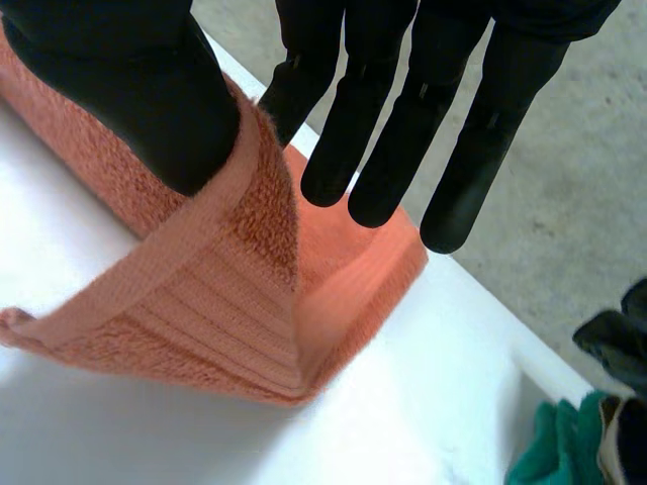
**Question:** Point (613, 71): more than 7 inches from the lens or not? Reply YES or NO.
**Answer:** YES

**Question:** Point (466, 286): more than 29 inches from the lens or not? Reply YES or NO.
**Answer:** NO

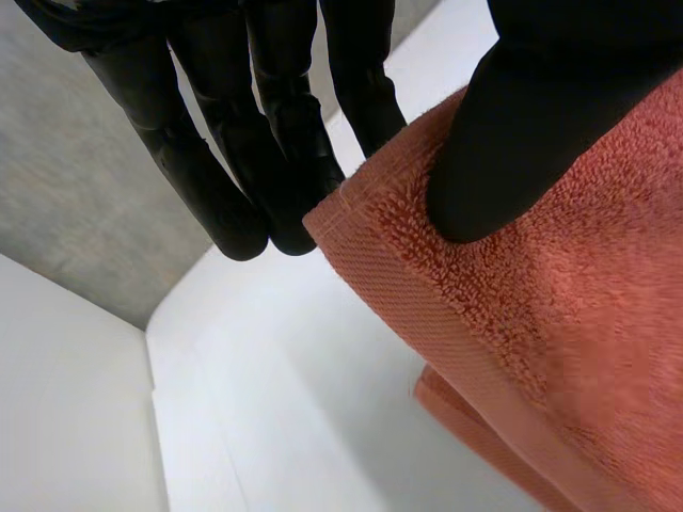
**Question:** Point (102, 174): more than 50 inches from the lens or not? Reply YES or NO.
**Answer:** NO

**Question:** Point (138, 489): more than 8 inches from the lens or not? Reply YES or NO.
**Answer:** YES

